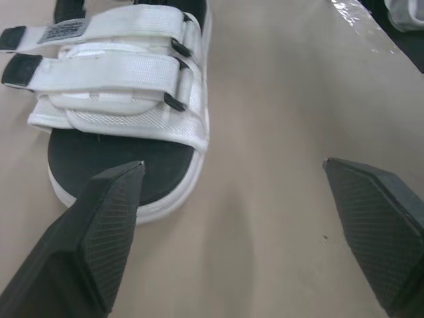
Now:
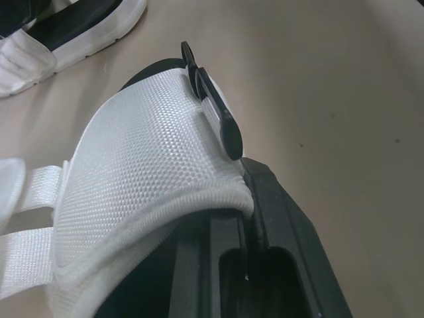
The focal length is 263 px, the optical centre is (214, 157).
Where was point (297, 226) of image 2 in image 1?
on the gripper
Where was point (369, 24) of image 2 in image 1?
[409, 105]
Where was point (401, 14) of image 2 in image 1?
out of view
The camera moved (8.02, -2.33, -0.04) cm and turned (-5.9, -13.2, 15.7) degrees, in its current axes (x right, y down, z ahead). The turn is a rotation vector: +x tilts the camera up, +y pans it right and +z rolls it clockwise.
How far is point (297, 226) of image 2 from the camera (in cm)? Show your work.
Match in image 1: it moves with the camera, so can't triangulate
Estimated depth ≈ 6.3 cm
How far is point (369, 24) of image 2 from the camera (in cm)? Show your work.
Match in image 1: (409, 105)
Lens distortion: small
Corrected for the turn = (409, 105) rotated by (5.9, 13.2, -15.7) degrees = (502, -16)
Disparity in x = 502 - 369 = 133 px
Pixels from centre = 502 - 214 = 288 px
Depth = (focal length * move right - pixels from centre * move ahead) / disparity = (263 * 8.02 - 288 * (-0.04)) / 133 = (2109.26 - (-11.52)) / 133 = 2120.78 / 133 = 15.9 cm
